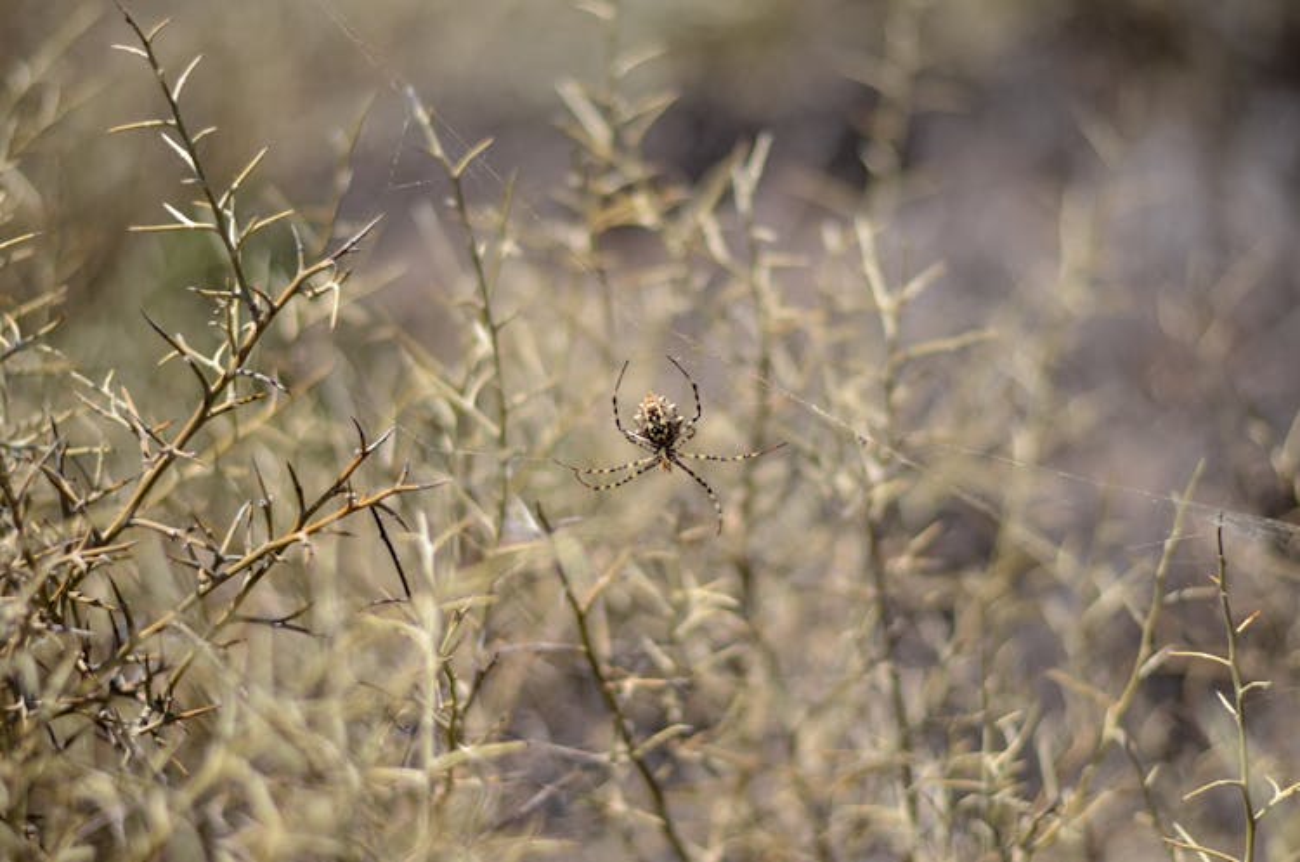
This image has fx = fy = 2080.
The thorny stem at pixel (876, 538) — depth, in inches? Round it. 23
